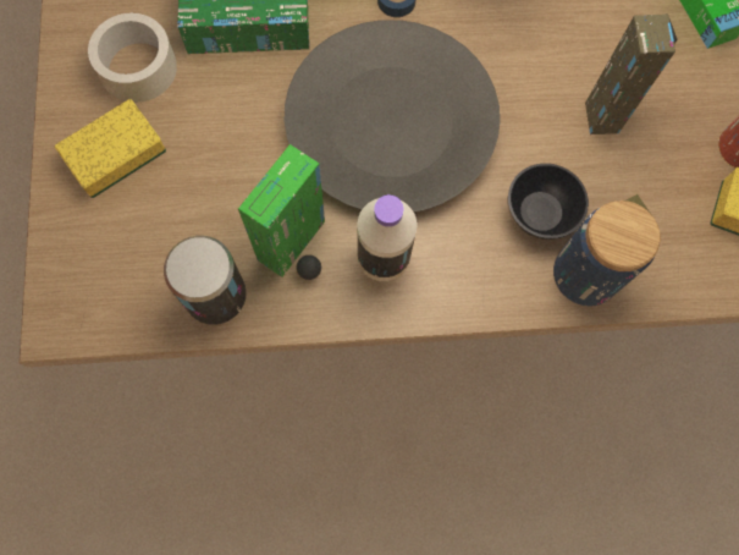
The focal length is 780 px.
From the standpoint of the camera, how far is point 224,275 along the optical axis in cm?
81.6

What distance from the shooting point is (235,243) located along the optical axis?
94.3 cm

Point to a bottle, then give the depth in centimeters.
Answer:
(385, 237), 81.8 centimeters

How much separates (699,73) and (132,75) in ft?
2.381

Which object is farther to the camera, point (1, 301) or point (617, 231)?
point (1, 301)

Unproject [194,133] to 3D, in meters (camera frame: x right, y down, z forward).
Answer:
(-0.221, -0.182, 0.984)

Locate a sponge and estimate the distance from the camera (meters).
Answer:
(110, 148), 0.939 meters

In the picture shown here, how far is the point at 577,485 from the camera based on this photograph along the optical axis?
1.751 metres

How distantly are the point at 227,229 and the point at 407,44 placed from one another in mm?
335

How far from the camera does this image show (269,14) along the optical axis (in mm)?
967

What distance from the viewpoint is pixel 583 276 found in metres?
0.850

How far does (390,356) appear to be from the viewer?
1829mm

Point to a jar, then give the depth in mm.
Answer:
(606, 253), 794 mm

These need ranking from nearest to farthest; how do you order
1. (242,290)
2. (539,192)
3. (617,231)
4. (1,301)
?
(617,231)
(242,290)
(539,192)
(1,301)

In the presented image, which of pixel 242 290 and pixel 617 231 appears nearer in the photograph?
pixel 617 231

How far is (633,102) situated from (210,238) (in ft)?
1.688

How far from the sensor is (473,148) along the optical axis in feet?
3.178

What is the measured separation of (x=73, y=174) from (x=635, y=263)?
64.8 centimetres

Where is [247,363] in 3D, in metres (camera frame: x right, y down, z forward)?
(-0.285, 0.201, 1.817)

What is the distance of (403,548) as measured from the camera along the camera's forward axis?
5.596 ft
